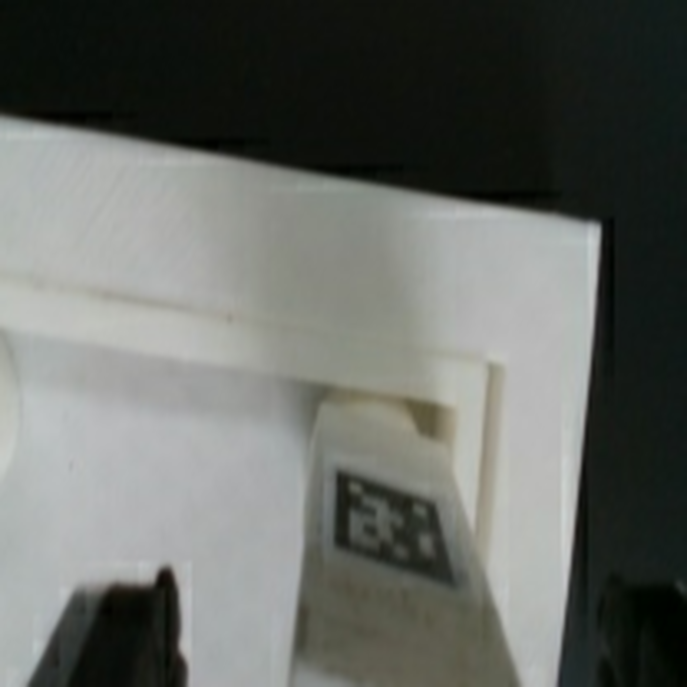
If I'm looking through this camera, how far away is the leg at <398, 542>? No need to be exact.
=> 9 centimeters
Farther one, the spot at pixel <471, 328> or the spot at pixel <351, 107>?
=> the spot at pixel <351, 107>
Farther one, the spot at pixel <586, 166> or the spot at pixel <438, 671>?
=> the spot at pixel <586, 166>
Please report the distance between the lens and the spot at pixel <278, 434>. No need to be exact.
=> 15 centimeters
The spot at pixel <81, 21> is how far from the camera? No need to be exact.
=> 14 centimeters
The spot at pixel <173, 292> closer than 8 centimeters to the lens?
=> no
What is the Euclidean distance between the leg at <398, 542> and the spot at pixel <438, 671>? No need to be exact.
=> 2 centimeters
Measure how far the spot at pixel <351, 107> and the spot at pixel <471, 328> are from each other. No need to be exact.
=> 5 centimeters
